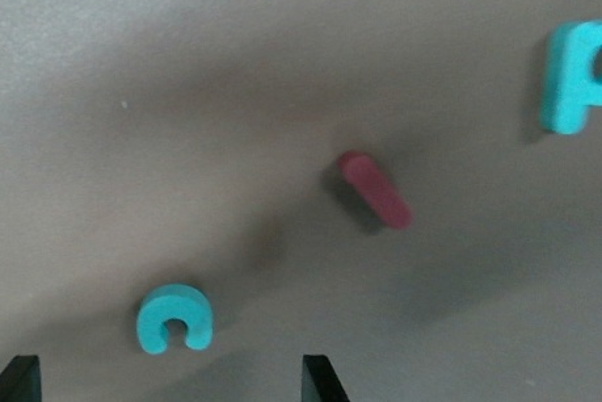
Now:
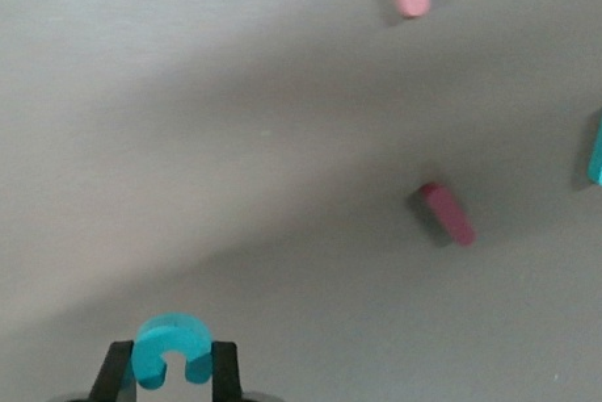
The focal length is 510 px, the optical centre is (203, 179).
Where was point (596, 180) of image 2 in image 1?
[550, 128]
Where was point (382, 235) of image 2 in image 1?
[296, 227]
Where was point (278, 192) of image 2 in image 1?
[154, 183]
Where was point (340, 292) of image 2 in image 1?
[253, 306]
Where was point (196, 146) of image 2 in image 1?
[34, 131]
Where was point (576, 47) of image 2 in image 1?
out of view
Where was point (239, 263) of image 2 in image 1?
[116, 283]
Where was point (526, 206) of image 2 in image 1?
[471, 170]
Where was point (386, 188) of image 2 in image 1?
[293, 164]
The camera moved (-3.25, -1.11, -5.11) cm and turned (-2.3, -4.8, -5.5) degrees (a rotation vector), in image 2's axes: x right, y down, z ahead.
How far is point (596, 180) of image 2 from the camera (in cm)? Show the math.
Match in image 1: (550, 128)
Lens distortion: small
Corrected for the turn = (550, 128) rotated by (2.3, 4.8, 5.5) degrees = (623, 141)
Parallax in y = 141 - 180 = -39 px
Pixels from centre = 141 - 179 = -38 px
Depth = (focal length · move down - pixels from centre · move ahead) / parallax = (510 · (-1.11) - (-38) · (-5.11)) / (-39) = (-566.1 - 194.18) / (-39) = -760.28 / (-39) = 19.5 cm
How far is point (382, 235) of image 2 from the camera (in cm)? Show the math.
Match in image 1: (296, 227)
Lens distortion: small
Corrected for the turn = (296, 227) rotated by (2.3, 4.8, 5.5) degrees = (336, 218)
Parallax in x = 336 - 382 = -46 px
Pixels from centre = 336 - 203 = 133 px
Depth = (focal length · move right - pixels from centre · move ahead) / parallax = (510 · (-3.25) - 133 · (-5.11)) / (-46) = (-1657.5 - (-679.63)) / (-46) = -977.87 / (-46) = 21.3 cm
